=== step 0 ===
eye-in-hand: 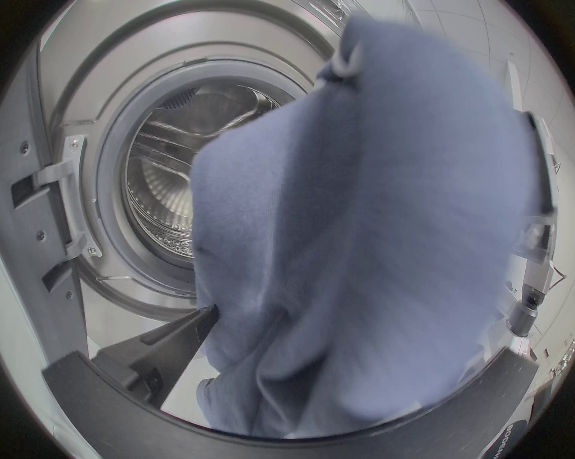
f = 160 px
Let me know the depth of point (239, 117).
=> The depth is 354 mm.
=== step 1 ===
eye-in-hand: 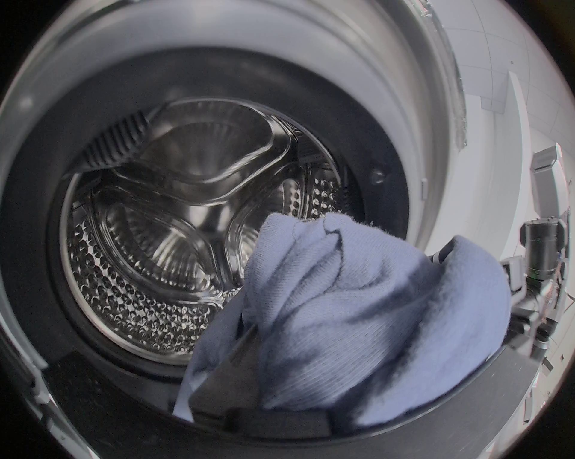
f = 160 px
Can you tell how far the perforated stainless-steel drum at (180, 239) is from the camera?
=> I'd say 287 mm.
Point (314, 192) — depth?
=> Looks like 370 mm.
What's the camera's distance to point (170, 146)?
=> Its depth is about 219 mm.
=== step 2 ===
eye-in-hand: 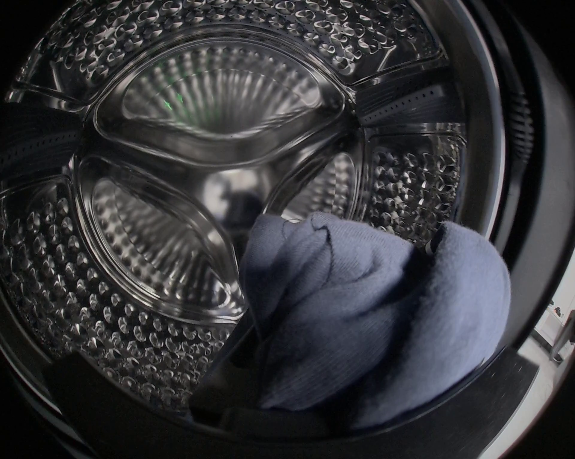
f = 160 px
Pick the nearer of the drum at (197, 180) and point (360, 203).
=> Going with the drum at (197, 180).
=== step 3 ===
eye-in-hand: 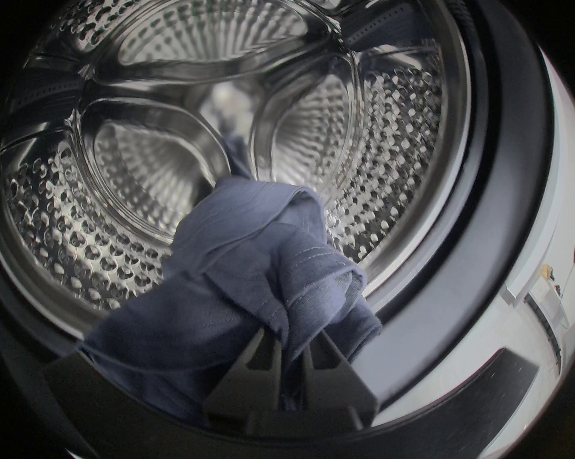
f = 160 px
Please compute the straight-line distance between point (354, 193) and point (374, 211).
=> approx 59 mm
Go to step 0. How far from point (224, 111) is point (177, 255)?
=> approx 370 mm
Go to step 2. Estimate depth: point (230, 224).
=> It's roughly 197 mm from the lens.
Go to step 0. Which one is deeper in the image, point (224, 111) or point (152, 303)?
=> It would be point (224, 111).
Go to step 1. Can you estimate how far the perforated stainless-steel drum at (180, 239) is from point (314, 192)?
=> About 323 mm apart.
